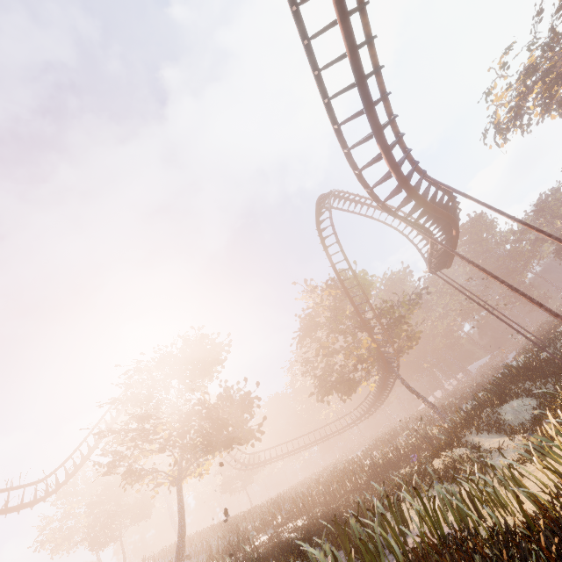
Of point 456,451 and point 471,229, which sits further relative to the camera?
point 471,229

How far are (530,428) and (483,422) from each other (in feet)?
8.59

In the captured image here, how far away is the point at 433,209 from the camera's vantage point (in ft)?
42.9

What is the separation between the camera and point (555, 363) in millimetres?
17203

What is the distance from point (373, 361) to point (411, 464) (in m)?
11.4

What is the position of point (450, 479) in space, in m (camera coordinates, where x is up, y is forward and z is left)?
(-8.21, 11.65, -7.04)

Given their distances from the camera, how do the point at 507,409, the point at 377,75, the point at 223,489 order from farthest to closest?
the point at 223,489 > the point at 507,409 > the point at 377,75

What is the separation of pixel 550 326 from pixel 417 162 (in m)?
41.2

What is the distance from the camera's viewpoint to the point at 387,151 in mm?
10625

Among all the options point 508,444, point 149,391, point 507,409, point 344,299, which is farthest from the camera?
point 344,299

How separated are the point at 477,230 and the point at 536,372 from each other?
63123mm

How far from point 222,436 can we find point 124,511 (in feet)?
107

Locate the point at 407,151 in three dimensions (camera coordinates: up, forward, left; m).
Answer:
(5.45, 11.83, -5.30)

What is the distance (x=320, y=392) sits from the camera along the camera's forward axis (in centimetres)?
3312

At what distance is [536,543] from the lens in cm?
379

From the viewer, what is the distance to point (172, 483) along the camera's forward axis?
71.5 ft

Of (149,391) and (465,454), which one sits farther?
(149,391)

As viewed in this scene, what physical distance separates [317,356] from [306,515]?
1343cm

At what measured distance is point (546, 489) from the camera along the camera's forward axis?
675cm

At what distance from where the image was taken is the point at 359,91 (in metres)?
9.71

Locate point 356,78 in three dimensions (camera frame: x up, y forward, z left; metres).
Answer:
(6.85, 9.51, -2.54)

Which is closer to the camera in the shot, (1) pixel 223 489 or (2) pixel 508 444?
(2) pixel 508 444

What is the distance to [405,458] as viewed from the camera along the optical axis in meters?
20.1
